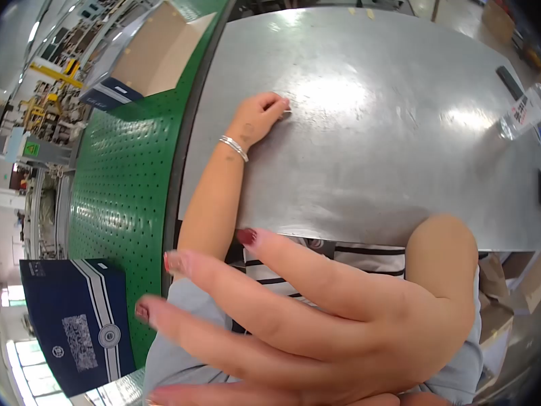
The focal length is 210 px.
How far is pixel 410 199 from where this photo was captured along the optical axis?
0.939 feet

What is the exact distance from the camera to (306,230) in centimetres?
33.6

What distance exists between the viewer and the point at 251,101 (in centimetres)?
33.2

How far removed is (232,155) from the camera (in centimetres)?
32.4

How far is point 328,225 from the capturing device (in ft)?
1.076

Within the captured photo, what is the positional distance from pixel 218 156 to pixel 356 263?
0.359 m

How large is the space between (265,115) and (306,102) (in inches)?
4.01

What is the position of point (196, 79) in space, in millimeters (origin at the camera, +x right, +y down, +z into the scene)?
(-195, -335, 459)

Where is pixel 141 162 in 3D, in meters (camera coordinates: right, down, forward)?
(-0.350, -0.113, 0.479)

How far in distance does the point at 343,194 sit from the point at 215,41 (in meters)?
0.570

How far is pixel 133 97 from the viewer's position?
0.521 meters

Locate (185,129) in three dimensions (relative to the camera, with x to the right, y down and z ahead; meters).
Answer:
(-0.198, -0.174, 0.437)

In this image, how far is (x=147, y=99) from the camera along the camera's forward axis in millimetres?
519

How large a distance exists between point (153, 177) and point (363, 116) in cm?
48.8

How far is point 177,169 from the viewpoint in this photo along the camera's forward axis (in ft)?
1.405

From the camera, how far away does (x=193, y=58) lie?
484 mm
